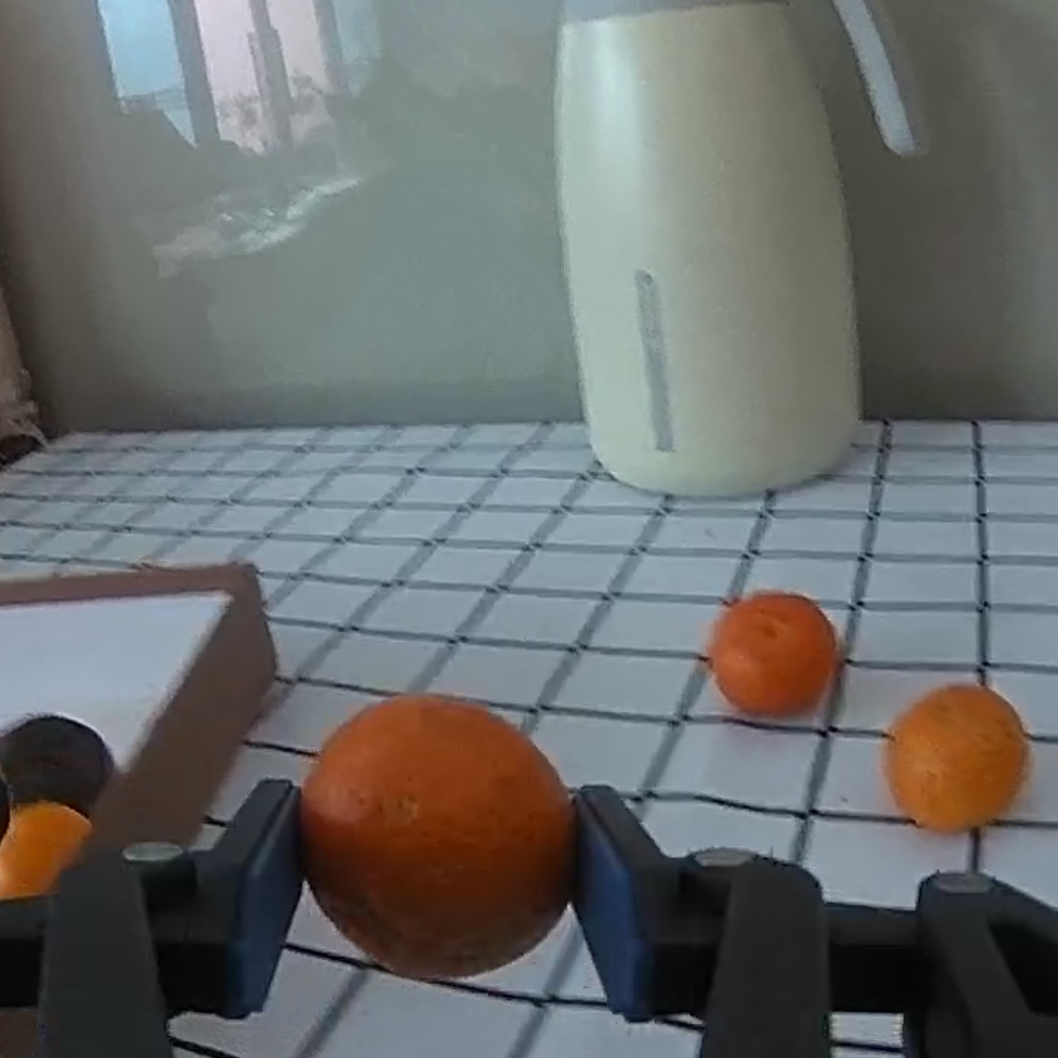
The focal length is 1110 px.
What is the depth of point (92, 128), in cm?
71.3
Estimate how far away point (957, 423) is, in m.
0.550
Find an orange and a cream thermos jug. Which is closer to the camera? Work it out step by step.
Orange: at (435, 822), depth ≈ 12.4 cm
Cream thermos jug: at (707, 260), depth ≈ 44.3 cm
Compare the depths: 12.4 < 44.3
Closer: orange
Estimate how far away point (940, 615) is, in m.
0.364
